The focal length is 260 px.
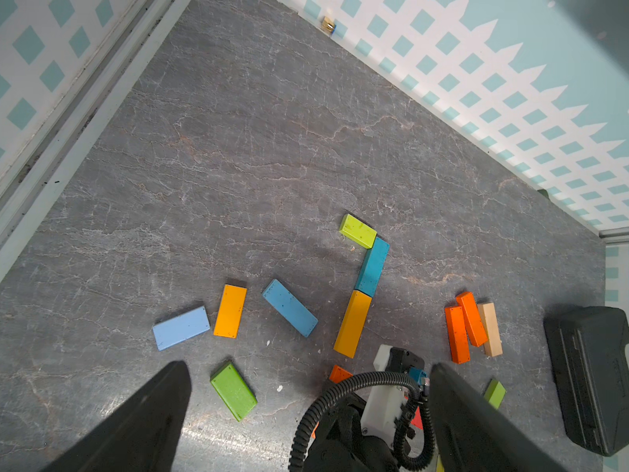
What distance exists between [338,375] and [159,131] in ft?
1.353

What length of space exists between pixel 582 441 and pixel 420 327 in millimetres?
418

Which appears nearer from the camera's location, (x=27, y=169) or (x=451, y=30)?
(x=27, y=169)

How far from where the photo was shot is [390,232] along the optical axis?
47.5 centimetres

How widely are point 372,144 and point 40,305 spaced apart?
51.1 cm

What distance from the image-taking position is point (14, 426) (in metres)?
0.264

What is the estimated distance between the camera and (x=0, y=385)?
0.864 feet

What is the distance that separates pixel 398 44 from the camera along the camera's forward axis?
50.6cm

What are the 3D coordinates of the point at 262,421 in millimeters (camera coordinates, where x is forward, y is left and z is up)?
(351, 69, -229)

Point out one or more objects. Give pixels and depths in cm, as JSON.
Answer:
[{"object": "black case", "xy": [596, 376], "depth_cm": 53.8}, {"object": "grey floor", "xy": [253, 142], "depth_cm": 40.0}]

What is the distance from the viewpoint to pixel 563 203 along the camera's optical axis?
29.52 inches

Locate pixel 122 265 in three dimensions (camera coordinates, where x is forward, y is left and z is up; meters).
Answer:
(0.316, 0.234, -0.034)

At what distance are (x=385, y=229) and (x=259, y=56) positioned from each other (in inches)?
13.53

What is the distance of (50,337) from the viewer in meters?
0.283

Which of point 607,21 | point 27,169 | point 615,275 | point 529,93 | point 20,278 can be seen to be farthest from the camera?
point 615,275

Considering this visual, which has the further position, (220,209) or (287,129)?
(287,129)

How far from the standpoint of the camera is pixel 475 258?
54.5 centimetres

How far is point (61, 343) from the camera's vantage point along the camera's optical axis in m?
0.285
